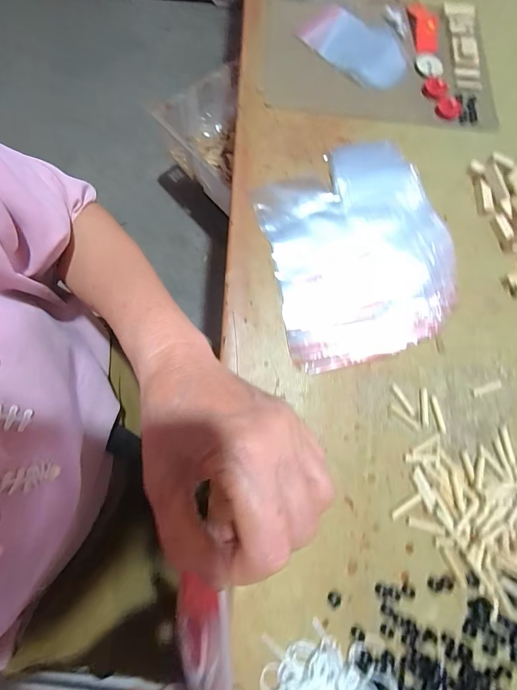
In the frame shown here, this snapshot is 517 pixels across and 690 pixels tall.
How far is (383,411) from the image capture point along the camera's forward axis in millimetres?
331

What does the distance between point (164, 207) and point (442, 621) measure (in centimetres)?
119.7

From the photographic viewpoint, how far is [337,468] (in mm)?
318

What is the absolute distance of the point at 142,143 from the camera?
1.147 meters

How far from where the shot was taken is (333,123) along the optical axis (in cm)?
38.4

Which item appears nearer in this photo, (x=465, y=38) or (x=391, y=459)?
(x=391, y=459)

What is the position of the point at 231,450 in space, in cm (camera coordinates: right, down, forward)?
(-1.4, 4.7, 16.4)

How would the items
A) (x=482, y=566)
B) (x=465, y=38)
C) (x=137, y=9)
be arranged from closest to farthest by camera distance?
1. (x=482, y=566)
2. (x=465, y=38)
3. (x=137, y=9)

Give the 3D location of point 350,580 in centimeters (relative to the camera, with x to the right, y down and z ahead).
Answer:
(7.0, 18.2, 30.5)

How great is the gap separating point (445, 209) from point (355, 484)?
0.306 metres

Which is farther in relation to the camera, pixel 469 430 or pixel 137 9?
pixel 137 9

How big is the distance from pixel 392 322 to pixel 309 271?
9.0 cm

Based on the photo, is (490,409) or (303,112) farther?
(303,112)

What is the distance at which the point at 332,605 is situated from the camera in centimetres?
29.9

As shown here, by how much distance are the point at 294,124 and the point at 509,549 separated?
1.498 ft

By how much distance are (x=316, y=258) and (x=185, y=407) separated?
22.2 cm

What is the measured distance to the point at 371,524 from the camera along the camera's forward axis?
1.029 ft

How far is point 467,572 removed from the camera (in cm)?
31.6

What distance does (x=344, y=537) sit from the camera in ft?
1.014

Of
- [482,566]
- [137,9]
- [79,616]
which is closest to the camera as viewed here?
[482,566]

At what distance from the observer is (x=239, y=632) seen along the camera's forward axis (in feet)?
0.934

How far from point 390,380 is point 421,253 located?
13.3cm

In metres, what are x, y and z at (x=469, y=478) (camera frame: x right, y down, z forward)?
(0.178, 0.109, 0.327)
